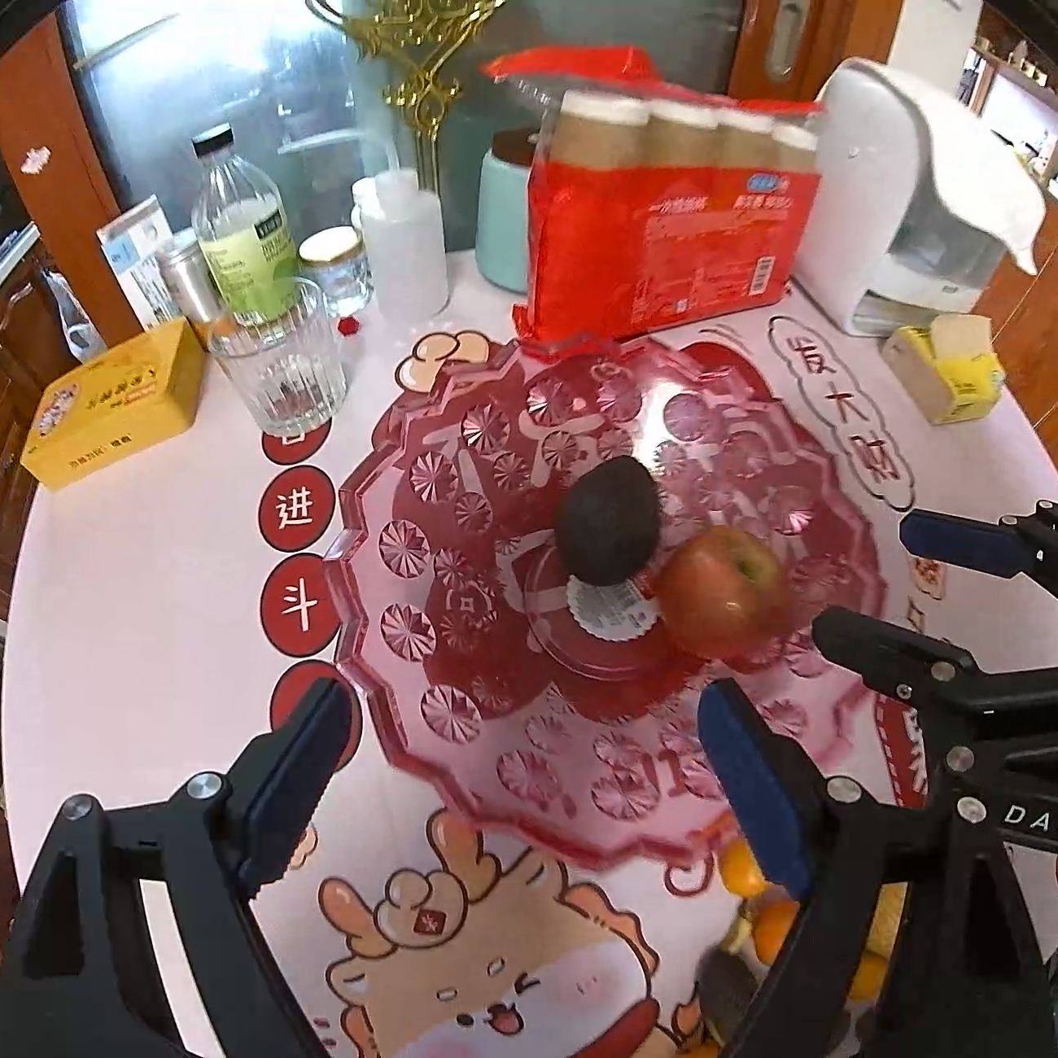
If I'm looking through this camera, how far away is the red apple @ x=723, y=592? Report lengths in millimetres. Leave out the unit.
215

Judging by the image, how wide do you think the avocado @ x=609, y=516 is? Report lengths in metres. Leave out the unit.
0.057

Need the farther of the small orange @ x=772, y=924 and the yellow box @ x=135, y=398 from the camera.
yellow box

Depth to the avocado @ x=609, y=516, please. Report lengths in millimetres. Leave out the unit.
230

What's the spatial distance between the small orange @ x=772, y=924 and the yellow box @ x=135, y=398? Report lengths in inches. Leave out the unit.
20.8

